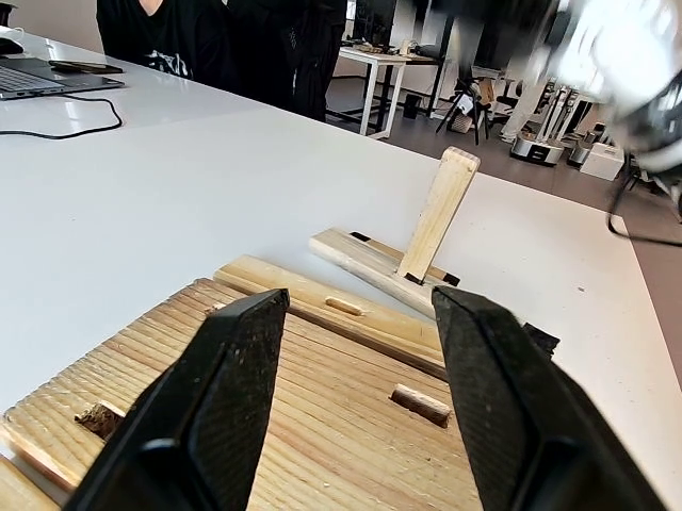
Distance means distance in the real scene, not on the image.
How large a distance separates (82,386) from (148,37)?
41.59 inches

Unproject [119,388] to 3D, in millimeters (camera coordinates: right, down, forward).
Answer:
(-119, 58, 168)

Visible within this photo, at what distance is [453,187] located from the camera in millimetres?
235

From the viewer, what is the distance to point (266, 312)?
0.084 metres

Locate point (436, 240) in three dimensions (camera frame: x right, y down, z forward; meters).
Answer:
(0.070, -0.029, 0.259)

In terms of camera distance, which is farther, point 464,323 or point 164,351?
point 164,351

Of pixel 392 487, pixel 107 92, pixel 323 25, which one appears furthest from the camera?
pixel 323 25

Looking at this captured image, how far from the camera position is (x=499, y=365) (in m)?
0.061

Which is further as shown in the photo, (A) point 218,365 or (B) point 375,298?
(B) point 375,298

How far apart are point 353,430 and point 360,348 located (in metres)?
0.057

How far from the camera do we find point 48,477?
0.448ft

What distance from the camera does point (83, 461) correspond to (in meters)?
0.140

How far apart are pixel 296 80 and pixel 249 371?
3.628 feet

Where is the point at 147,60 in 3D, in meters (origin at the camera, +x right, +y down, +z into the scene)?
(-0.554, -0.593, 0.883)

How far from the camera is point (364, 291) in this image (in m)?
0.299

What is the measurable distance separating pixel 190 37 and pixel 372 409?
1044mm

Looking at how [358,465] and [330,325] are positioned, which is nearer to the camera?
[358,465]

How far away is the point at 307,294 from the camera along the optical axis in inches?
10.12

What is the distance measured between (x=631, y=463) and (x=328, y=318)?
0.200m

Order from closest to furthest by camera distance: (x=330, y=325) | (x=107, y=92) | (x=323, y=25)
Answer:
(x=330, y=325), (x=107, y=92), (x=323, y=25)

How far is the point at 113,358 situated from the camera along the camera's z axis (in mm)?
180

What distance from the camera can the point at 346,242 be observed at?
332mm

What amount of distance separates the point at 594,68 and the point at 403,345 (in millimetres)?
234
